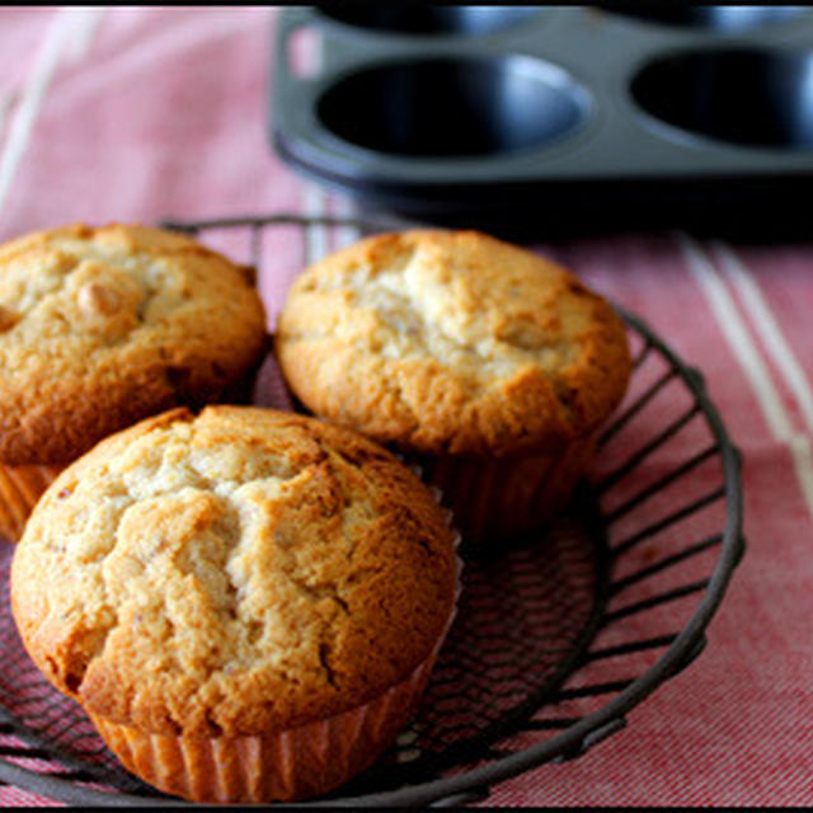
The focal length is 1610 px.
- the baked crust at (233, 574) width: 7.5 cm.
- the muffin tin cavity at (455, 107) estimated length: 7.7 cm.
- which farther the muffin tin cavity at (455, 107) or the baked crust at (233, 574): The muffin tin cavity.
